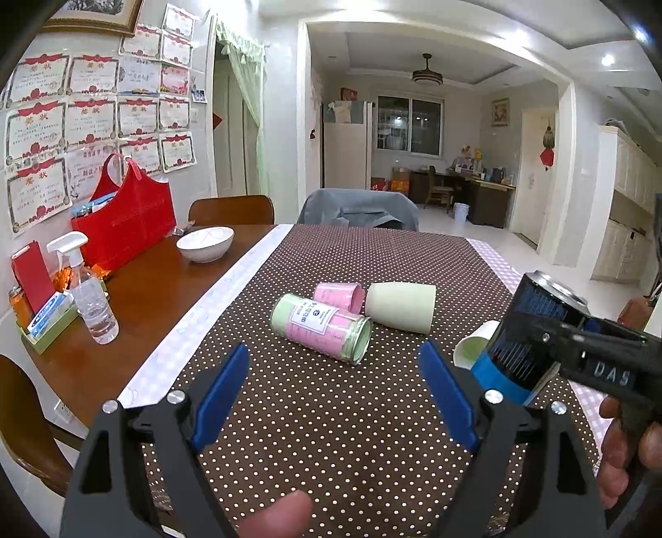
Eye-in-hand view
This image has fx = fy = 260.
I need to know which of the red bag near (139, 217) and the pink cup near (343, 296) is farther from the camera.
red bag
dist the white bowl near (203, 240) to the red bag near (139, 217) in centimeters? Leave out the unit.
29.9
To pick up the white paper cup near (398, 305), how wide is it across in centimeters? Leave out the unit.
7.2
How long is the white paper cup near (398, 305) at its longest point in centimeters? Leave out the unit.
10.5
